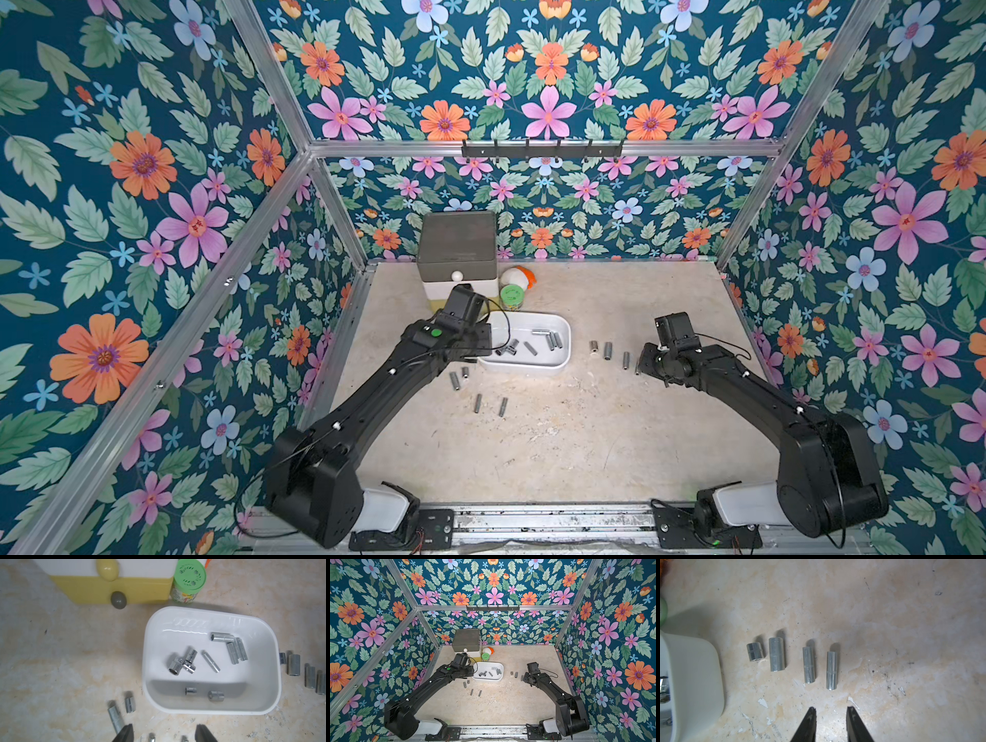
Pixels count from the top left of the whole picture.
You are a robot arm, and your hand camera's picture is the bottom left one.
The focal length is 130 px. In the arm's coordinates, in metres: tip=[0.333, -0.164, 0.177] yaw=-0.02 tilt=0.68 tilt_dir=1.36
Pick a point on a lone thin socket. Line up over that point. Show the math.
Lone thin socket: at (210, 661)
Spot straight below the gripper: (157, 708)
Gap right in the image ~ 0.117 m
Gap up in the image ~ 0.079 m
Image right, in the arm's axes = (cos(yaw), sin(yaw)) = (cos(-0.02), sin(-0.02)) = (1.000, -0.020)
Image up, in the arm's axes = (-sin(yaw), cos(yaw)) = (0.020, 1.000)
Move = gap right * image right + gap up * image up = 0.117 * (1.000, -0.020) + 0.079 * (0.020, 1.000) = (0.119, 0.077) m
New position = tip + move = (0.333, -0.164) + (0.119, 0.077) = (0.452, -0.087) m
Distance to move = sqrt(0.119**2 + 0.077**2) = 0.142 m
Lined up to begin with (within 0.02 m)? 0.142 >= 0.02, so no
